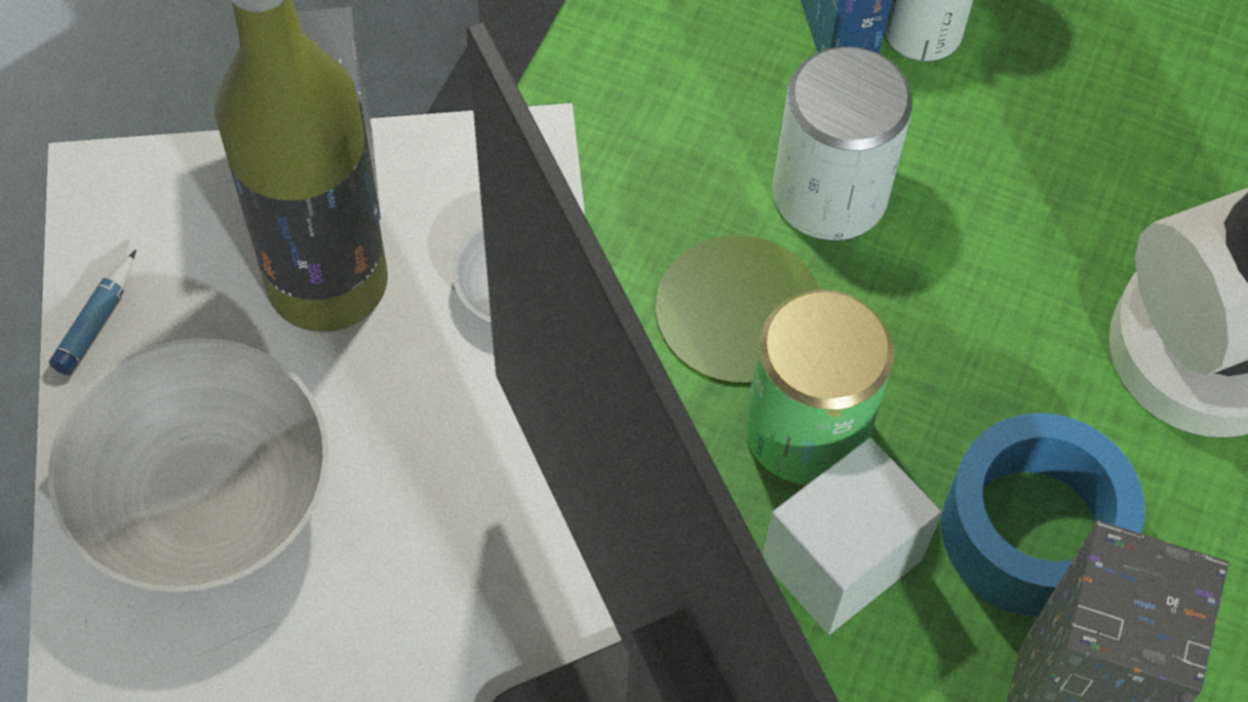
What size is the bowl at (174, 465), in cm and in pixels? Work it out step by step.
Real size ≈ 15.4 cm
Opposite edges: (49, 465), (327, 465)
Size in pixels = 327 − 49 = 278 px
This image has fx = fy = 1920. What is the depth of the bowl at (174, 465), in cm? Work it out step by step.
Distance from the camera = focal length × real size / size in pixels = 1920 × 15.4 / 278 = 106.4 cm
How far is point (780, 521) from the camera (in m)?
1.044
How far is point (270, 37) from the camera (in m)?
0.950
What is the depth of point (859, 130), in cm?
111.9
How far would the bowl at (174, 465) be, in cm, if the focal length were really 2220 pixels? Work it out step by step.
Distance from the camera = focal length × real size / size in pixels = 2220 × 15.4 / 278 = 123.0 cm
